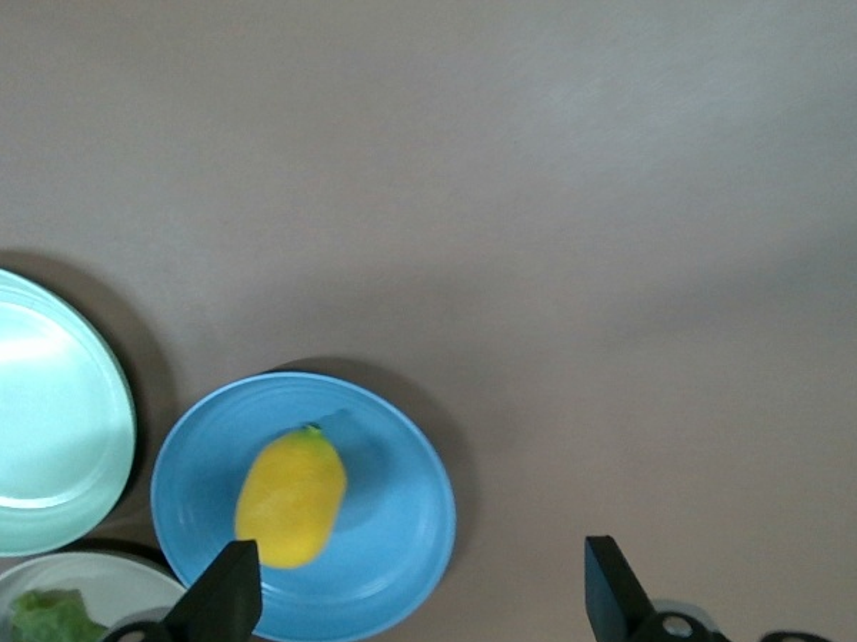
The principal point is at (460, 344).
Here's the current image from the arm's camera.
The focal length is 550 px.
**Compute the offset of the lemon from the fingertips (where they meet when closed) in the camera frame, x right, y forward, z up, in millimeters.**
[-84, 148, -22]

